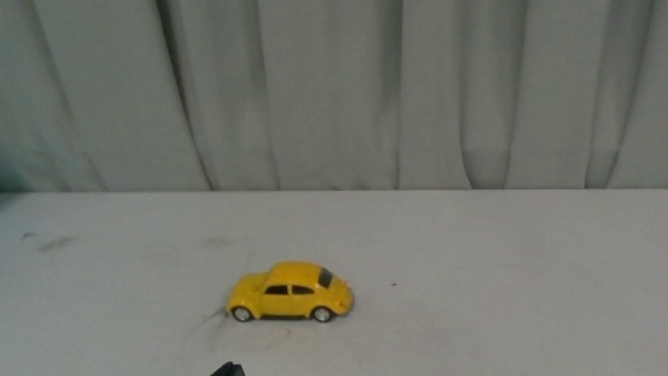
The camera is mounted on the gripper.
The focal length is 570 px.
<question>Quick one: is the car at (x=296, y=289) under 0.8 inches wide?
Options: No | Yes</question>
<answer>No</answer>
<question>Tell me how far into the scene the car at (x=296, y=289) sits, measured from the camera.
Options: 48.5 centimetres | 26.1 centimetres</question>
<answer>48.5 centimetres</answer>
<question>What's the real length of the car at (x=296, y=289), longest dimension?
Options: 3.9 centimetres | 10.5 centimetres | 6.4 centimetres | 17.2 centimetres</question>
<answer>10.5 centimetres</answer>
